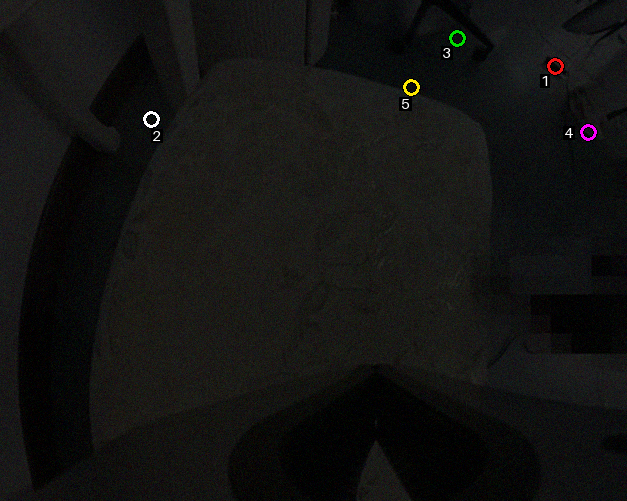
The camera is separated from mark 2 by 25.3 in.
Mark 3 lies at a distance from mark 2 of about 46.7 in.
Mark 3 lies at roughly 30.7 in from the camera.
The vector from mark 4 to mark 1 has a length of 17.4 in.
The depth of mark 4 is 26.9 in.
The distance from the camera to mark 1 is 30.5 in.
